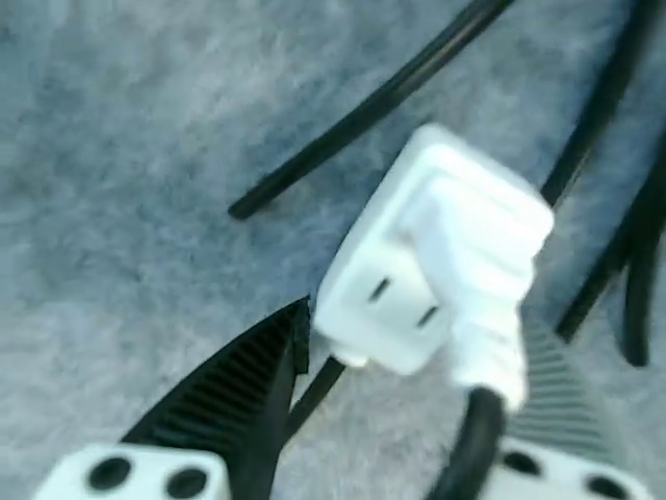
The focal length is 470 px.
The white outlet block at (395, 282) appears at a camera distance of 11.3 cm.
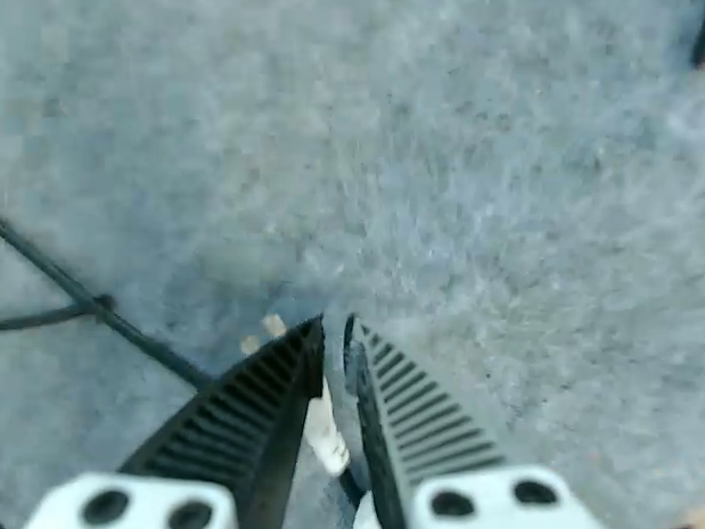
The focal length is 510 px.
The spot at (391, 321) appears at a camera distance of 16.2 cm.
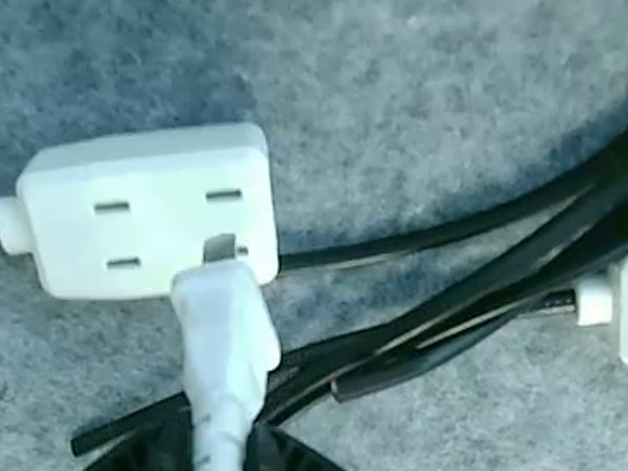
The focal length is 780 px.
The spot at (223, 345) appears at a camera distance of 12.8 cm.
